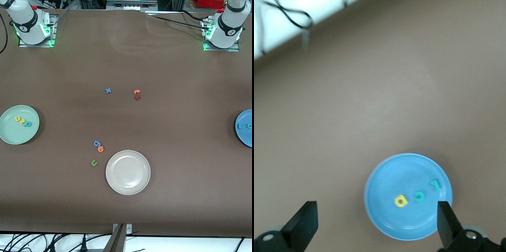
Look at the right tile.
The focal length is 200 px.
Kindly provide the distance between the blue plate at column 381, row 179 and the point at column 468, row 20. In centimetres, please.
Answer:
44.7 cm
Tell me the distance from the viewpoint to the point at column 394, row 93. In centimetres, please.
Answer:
49.4 cm
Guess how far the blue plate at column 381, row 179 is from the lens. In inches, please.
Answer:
18.8 in
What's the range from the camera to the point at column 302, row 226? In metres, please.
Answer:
0.126 m
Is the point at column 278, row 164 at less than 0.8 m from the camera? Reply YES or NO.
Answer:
YES
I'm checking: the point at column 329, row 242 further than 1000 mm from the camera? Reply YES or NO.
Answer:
NO
